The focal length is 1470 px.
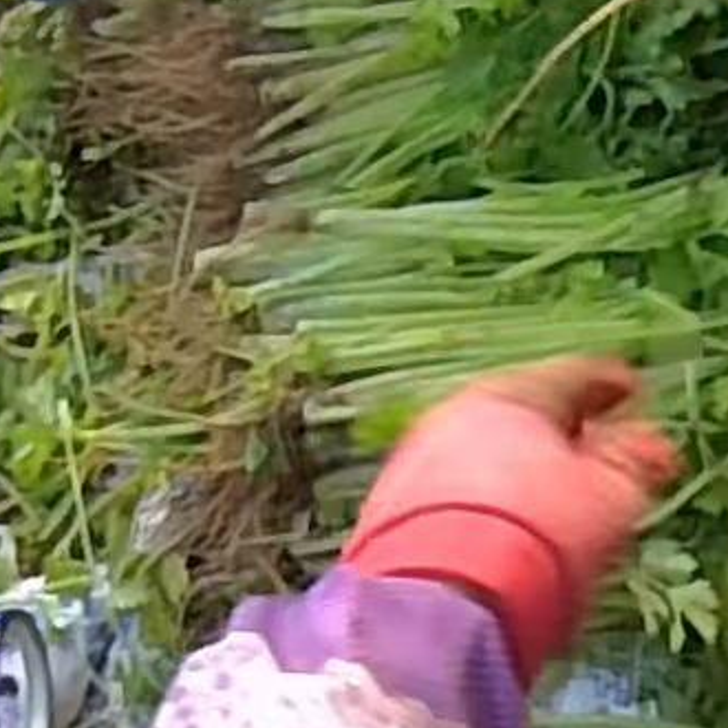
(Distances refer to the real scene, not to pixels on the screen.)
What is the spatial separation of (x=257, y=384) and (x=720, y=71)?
0.331m

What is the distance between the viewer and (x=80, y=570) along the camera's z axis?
80.3 centimetres

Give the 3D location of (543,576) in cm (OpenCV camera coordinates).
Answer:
(4.9, 5.8, 41.0)

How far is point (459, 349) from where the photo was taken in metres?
0.740

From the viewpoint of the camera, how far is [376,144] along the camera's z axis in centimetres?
90.7

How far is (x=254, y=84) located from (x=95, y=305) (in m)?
0.169

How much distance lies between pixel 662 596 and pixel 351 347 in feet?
0.648

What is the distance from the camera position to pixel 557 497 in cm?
42.9

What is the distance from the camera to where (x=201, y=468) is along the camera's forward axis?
2.544ft

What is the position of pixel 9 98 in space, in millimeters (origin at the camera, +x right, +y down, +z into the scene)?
(-246, -185, 1006)

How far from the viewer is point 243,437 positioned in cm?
75.7

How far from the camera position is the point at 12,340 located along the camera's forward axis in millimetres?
904

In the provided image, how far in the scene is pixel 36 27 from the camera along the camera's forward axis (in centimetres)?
103.9

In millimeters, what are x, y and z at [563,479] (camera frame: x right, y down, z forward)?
(58, 33, 436)

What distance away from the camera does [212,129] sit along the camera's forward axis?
908 mm
